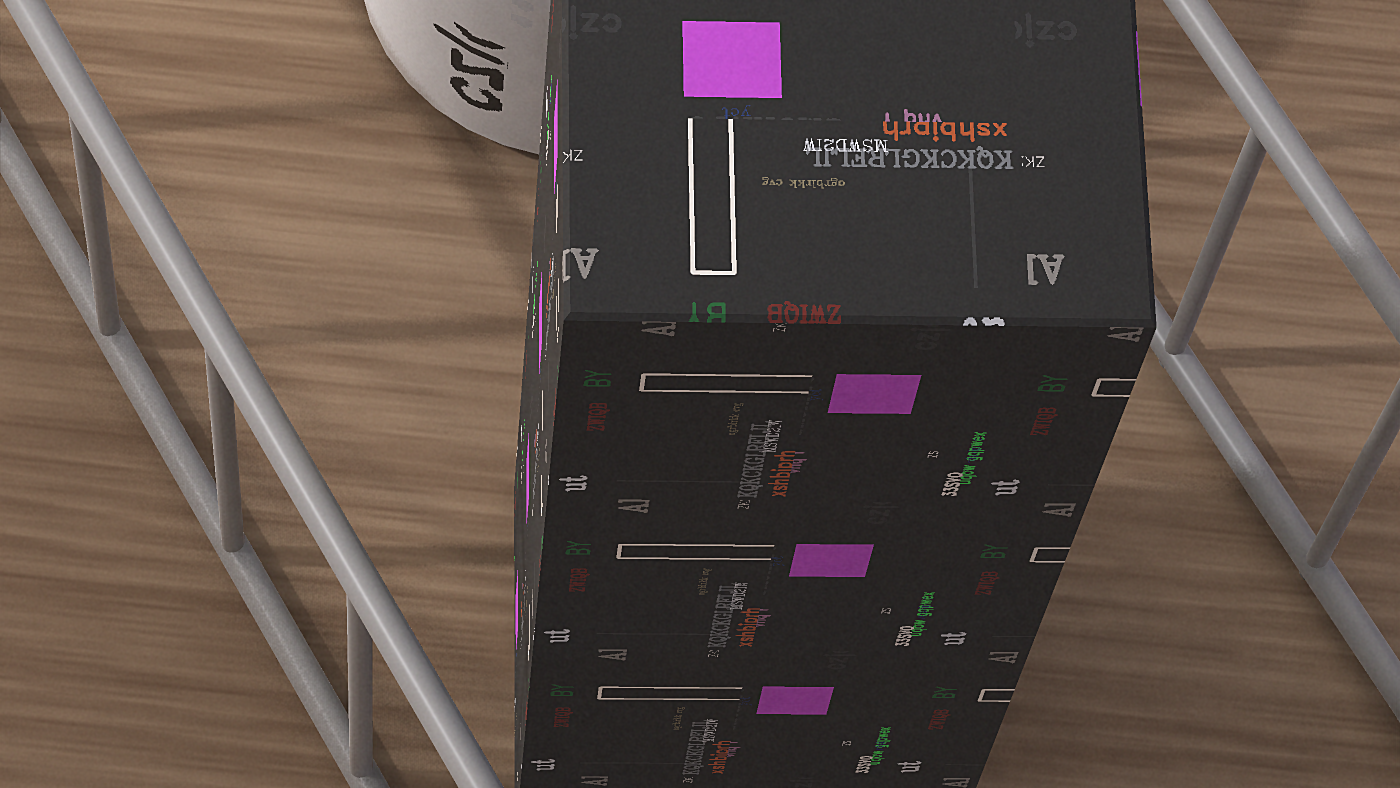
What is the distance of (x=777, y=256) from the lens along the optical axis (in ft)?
1.782

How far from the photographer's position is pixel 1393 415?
0.695m

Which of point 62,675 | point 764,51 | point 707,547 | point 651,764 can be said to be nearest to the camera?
point 764,51

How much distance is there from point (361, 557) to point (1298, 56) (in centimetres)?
23.9

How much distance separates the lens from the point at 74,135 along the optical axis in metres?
0.689

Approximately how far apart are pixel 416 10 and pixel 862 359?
8.81 inches

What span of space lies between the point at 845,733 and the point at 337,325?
138 millimetres

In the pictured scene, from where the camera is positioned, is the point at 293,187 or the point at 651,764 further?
the point at 293,187

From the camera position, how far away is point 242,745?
2.414 feet

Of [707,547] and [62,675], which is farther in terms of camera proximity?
[62,675]

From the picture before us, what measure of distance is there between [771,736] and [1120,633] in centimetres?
9.6

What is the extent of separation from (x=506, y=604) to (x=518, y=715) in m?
0.038

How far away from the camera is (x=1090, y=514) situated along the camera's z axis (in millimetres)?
763

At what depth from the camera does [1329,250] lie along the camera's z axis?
787 mm

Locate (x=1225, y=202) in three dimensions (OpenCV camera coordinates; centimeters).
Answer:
(8.6, -3.1, 71.6)

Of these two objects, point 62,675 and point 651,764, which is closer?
point 651,764

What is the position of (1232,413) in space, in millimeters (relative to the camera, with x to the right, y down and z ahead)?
(93, 3, 767)

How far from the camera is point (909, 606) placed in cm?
63.1

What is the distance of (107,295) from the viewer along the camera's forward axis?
74.2 cm

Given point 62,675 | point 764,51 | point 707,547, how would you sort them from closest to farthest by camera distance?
point 764,51 < point 707,547 < point 62,675

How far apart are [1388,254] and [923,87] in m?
0.253

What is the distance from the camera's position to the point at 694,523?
0.600 metres

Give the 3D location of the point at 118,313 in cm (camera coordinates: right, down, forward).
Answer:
(-10.0, -1.4, 75.3)
